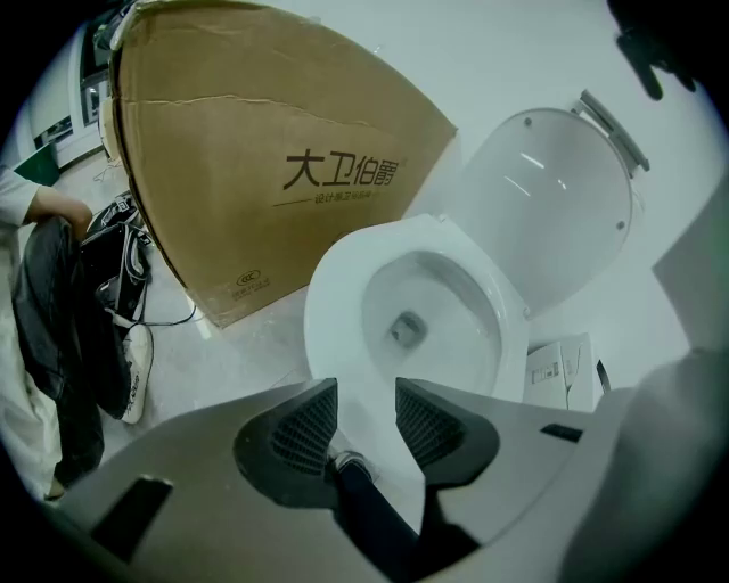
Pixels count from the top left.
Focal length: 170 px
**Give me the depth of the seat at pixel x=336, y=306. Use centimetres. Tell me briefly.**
In camera coordinates, the seat at pixel x=336, y=306 has a depth of 16.5cm.

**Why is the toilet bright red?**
It isn't red; it's white.

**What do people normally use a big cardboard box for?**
Packing, storing or shipping goods

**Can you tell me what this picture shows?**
A gripper with two dark-padded fingers is held above an open white fixture with a bowl, beside a big printed carton and a person at the left edge.

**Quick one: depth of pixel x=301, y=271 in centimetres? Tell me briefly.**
Pixel x=301, y=271 appears at a camera distance of 52.6cm.

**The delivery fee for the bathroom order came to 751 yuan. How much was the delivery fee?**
751 yuan

